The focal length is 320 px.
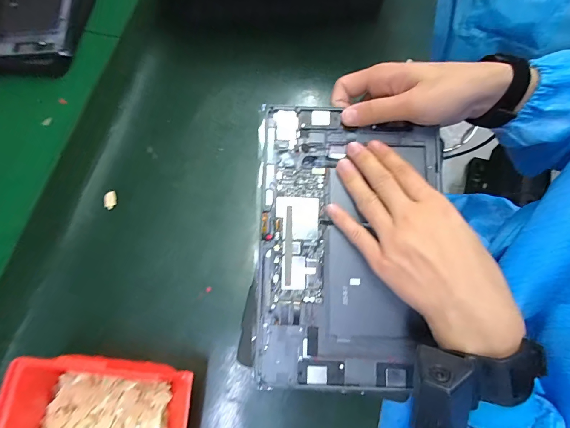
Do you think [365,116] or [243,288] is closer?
[365,116]

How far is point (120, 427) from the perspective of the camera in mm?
273

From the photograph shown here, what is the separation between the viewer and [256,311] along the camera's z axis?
0.289 meters

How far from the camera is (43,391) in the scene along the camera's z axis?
28.6 cm

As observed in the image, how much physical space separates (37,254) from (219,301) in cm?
19.2

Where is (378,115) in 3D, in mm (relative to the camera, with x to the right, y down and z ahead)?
(86, -91, 300)

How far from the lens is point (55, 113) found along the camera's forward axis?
0.387 metres

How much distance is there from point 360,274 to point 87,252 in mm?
280

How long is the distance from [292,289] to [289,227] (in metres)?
0.057

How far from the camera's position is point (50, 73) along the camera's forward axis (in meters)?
0.389

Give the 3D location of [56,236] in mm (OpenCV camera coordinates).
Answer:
(-237, 24, 334)

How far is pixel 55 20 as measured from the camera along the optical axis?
39.7cm

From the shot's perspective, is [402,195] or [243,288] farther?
[243,288]

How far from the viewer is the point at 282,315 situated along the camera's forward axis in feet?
0.945

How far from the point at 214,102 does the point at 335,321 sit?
0.947ft

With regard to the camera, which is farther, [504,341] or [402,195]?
[402,195]

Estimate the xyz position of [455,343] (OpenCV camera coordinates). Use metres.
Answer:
(0.117, 0.089, 0.221)

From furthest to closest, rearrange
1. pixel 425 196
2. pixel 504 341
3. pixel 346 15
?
pixel 346 15 → pixel 425 196 → pixel 504 341

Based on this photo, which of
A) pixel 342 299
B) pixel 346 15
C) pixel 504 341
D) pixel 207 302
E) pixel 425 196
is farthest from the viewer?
pixel 346 15

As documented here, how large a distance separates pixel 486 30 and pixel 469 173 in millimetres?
615

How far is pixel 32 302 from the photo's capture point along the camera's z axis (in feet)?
1.052

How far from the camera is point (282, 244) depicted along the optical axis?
0.299m

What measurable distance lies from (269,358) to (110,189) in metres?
0.245
